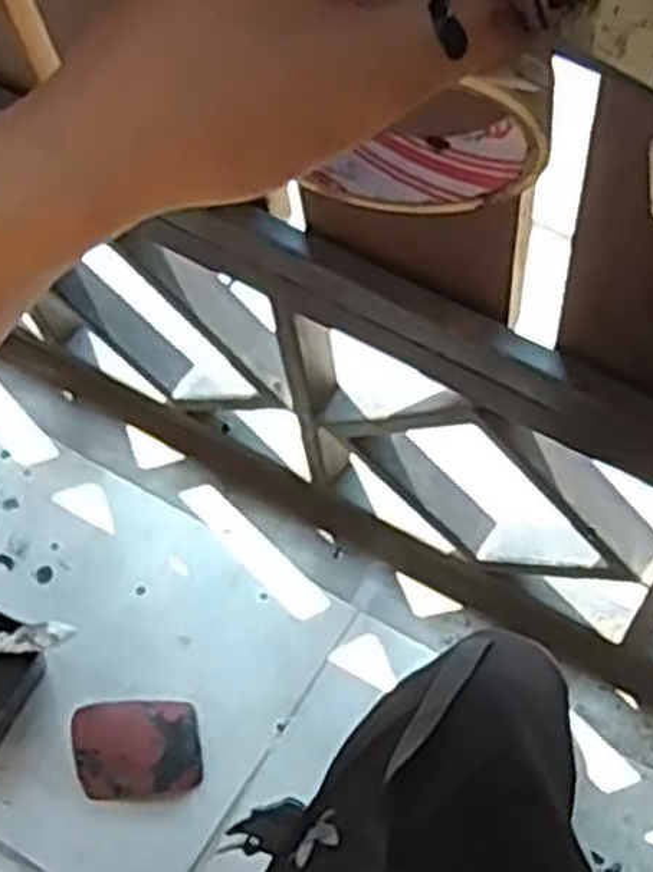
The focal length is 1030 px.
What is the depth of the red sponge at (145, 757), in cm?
85.4
